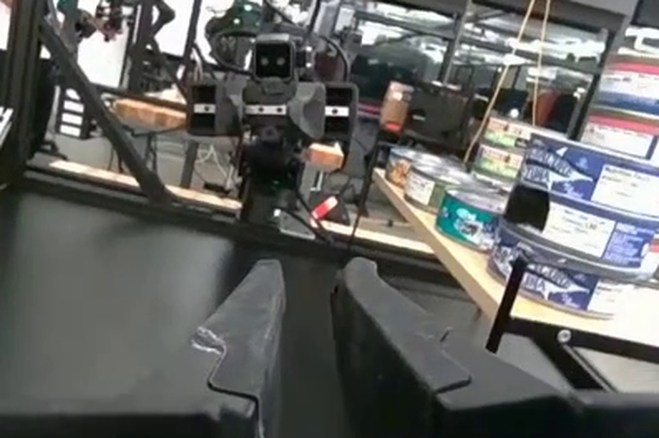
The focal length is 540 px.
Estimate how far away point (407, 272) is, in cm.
76.9
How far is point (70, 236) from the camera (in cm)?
64.2
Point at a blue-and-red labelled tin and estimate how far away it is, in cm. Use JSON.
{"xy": [654, 140], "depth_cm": 37.4}
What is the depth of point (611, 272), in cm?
30.9
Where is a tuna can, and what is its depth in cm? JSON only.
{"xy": [585, 173], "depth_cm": 30.2}
